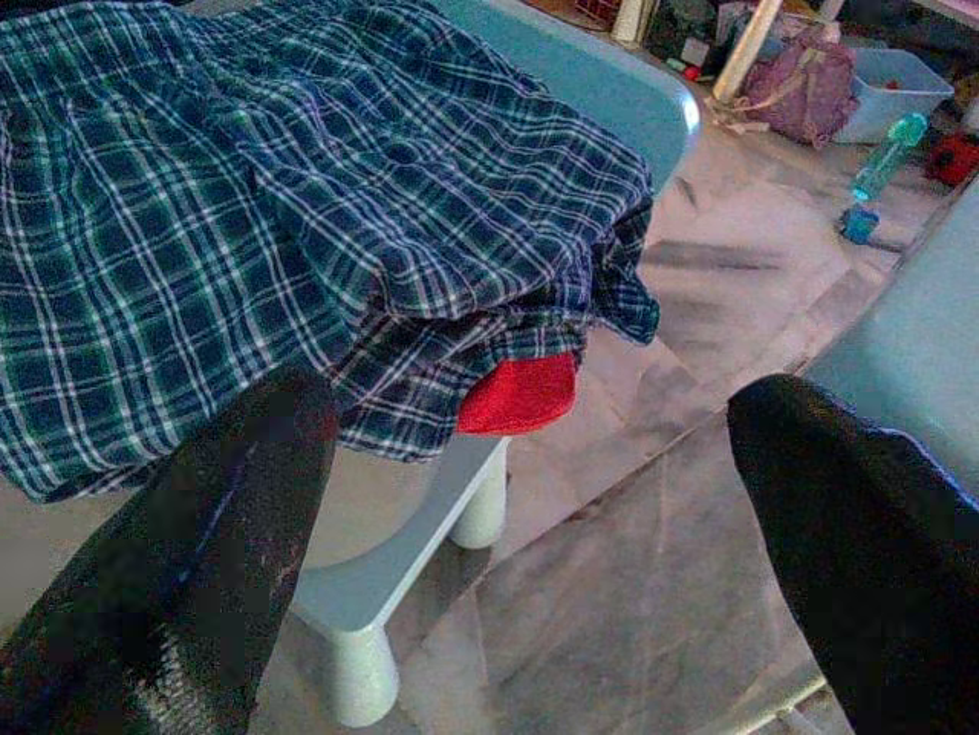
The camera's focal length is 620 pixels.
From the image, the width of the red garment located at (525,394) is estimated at 0.030 m.
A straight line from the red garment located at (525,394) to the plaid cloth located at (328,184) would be 0.109 m long.
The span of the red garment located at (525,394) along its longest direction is 0.047 m.
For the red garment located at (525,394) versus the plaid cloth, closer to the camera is the plaid cloth.
